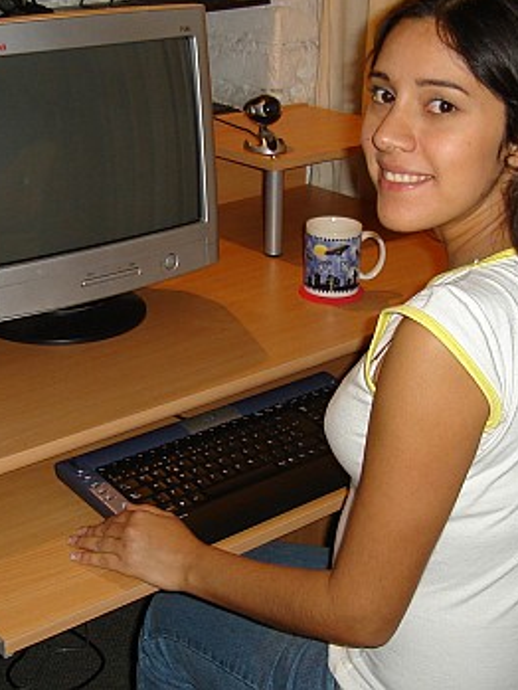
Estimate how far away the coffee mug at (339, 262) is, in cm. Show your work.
Endpoints: (340, 215), (340, 300)
True size ≈ 12.8 cm
Apparent size = 300 - 215 = 85 px
Focal length ≈ 1190 px
Distance = focal length · true size / apparent size = 1190 · 12.8 / 85 = 179.2 cm
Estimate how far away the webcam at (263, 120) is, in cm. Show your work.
Endpoints: (262, 94), (270, 156)
True size ≈ 10.9 cm
Apparent size = √((270 - 262)² + (156 - 94)²) = 63 px
Distance = focal length · true size / apparent size = 1190 · 10.9 / 63 = 205.9 cm
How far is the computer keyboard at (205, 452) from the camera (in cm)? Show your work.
Endpoints: (58, 478), (338, 383)
True size ≈ 37.5 cm
Apparent size = √((338 - 58)² + (478 - 383)²) = 296 px
Distance = focal length · true size / apparent size = 1190 · 37.5 / 296 = 150.8 cm
